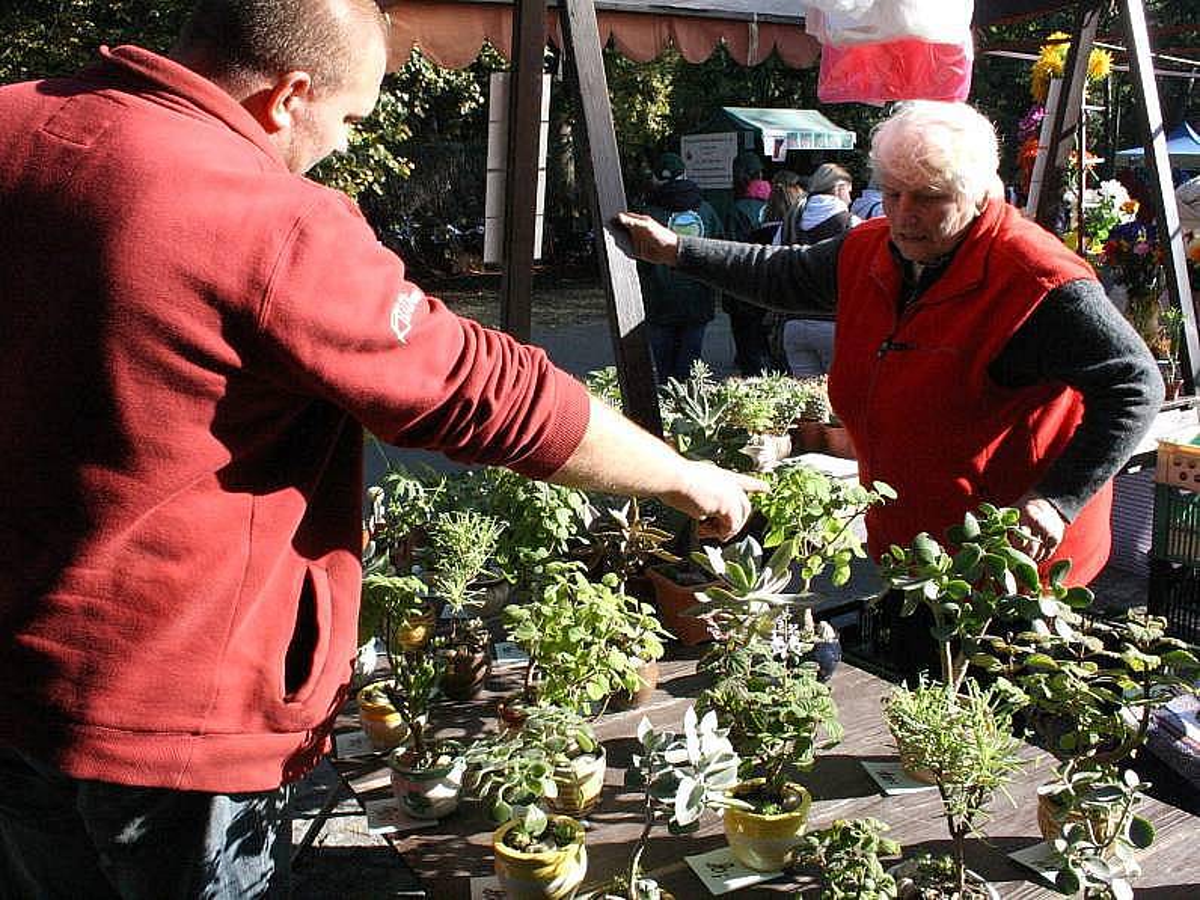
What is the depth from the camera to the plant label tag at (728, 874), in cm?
153.7
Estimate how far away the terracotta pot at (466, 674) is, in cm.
209.8
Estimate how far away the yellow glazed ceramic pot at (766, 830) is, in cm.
152.9
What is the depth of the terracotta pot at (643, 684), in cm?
204.2
